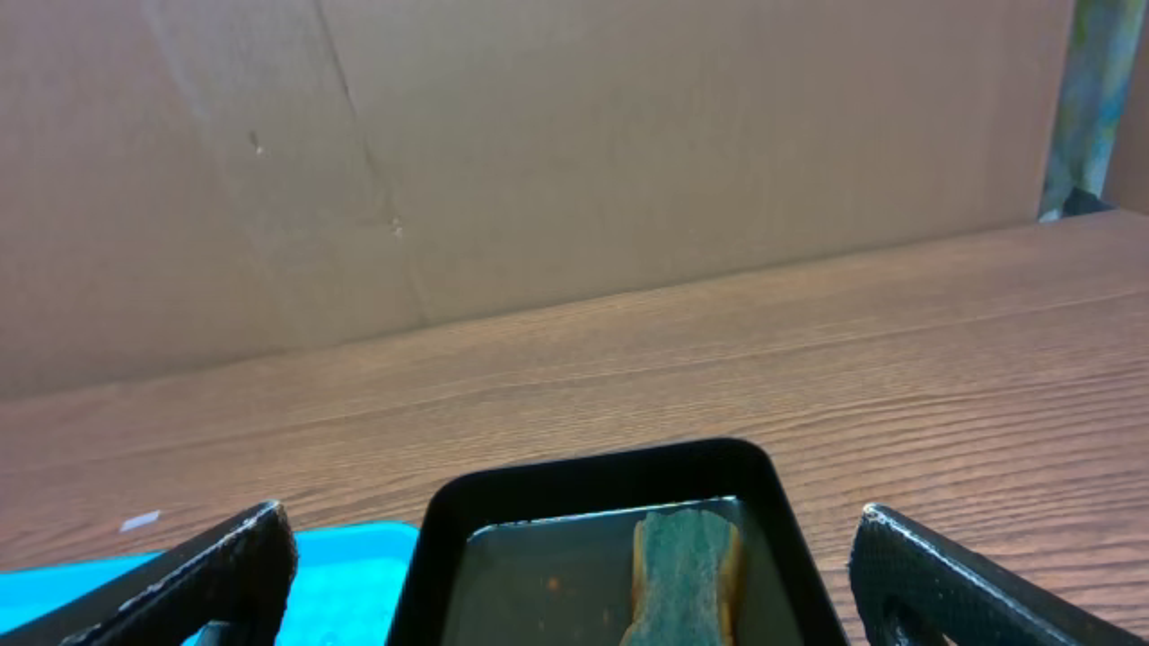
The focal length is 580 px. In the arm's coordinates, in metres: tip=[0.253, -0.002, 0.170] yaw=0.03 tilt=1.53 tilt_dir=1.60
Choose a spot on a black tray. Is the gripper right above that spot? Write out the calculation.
Black tray: at (521, 564)
Going straight down, the gripper lands: below the image
Gap right in the image: about -0.062 m
Gap up in the image: about 0.160 m
Image right, in the arm's axes = (cos(yaw), sin(yaw)) = (cos(0.03), sin(0.03)) = (1.000, 0.030)
Image up, in the arm's axes = (-sin(yaw), cos(yaw)) = (-0.030, 1.000)
Move = gap right * image right + gap up * image up = -0.062 * (1.000, 0.030) + 0.160 * (-0.030, 1.000) = (-0.067, 0.158) m
Target = tip + move = (0.253, -0.002) + (-0.067, 0.158) = (0.186, 0.156) m
Distance to move = sqrt((-0.067)^2 + 0.158^2) = 0.172 m
Lined up (within 0.02 m)? 0.172 >= 0.02, so no
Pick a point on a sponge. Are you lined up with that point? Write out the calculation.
Sponge: at (688, 541)
Going straight down, the gripper lands: below the image
Gap right in the image: about 0.029 m
Gap up in the image: about 0.131 m
Image right, in the arm's axes = (cos(yaw), sin(yaw)) = (cos(0.03), sin(0.03)) = (1.000, 0.030)
Image up, in the arm's axes = (-sin(yaw), cos(yaw)) = (-0.030, 1.000)
Move = gap right * image right + gap up * image up = 0.029 * (1.000, 0.030) + 0.131 * (-0.030, 1.000) = (0.025, 0.132) m
Target = tip + move = (0.253, -0.002) + (0.025, 0.132) = (0.278, 0.130) m
Distance to move = sqrt(0.025^2 + 0.132^2) = 0.134 m
Lined up (within 0.02 m)? 0.134 >= 0.02, so no
